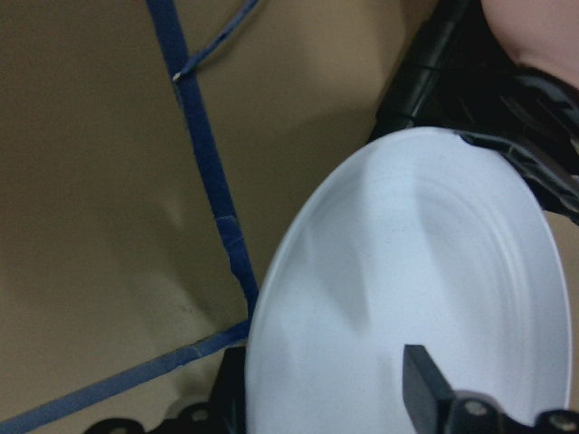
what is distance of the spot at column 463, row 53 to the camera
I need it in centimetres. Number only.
18.1
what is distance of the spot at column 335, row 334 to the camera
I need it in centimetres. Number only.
17.6
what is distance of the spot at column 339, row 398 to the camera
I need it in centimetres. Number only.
17.9
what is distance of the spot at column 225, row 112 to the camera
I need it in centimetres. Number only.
17.7
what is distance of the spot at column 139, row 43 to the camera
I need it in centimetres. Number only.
15.9
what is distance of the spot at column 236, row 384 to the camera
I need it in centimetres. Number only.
12.8
